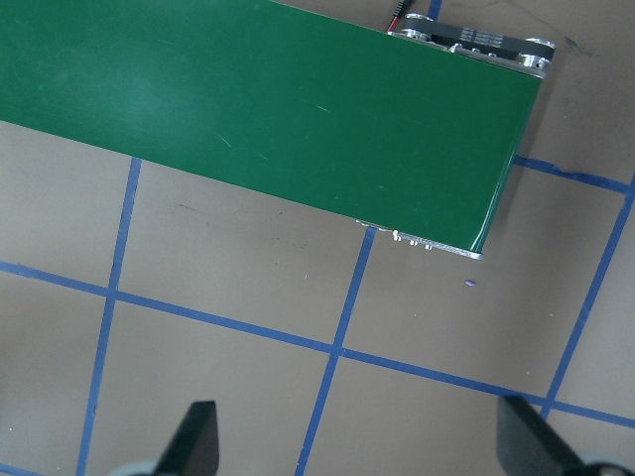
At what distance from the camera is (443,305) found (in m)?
0.479

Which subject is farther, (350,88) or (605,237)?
(605,237)

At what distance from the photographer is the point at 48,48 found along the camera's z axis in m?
0.372

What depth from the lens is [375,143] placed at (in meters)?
0.380

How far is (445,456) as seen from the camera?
51.3cm

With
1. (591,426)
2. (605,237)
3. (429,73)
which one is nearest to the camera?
(429,73)

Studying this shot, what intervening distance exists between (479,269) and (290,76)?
267 millimetres

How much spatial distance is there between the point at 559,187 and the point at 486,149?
0.410ft

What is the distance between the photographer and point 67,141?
456 millimetres

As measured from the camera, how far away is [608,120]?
0.440m

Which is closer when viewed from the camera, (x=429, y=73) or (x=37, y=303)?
(x=429, y=73)

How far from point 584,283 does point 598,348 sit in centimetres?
7.6

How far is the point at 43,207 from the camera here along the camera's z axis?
46.9 centimetres

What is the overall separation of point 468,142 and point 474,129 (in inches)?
0.44

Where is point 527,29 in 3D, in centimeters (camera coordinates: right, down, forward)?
(19.2, -19.4, 42.7)

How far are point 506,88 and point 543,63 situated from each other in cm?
3.4

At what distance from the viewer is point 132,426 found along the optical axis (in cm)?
51.5

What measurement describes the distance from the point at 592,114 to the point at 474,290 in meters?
0.204

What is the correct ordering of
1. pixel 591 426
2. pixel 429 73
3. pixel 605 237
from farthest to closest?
pixel 591 426 → pixel 605 237 → pixel 429 73

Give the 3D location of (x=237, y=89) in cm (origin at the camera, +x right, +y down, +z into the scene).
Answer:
(-6.9, -12.1, 37.6)

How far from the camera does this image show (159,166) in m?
0.459

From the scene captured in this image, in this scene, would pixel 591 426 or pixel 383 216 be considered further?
pixel 591 426

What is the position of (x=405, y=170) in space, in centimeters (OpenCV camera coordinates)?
(7.0, -5.6, 38.3)
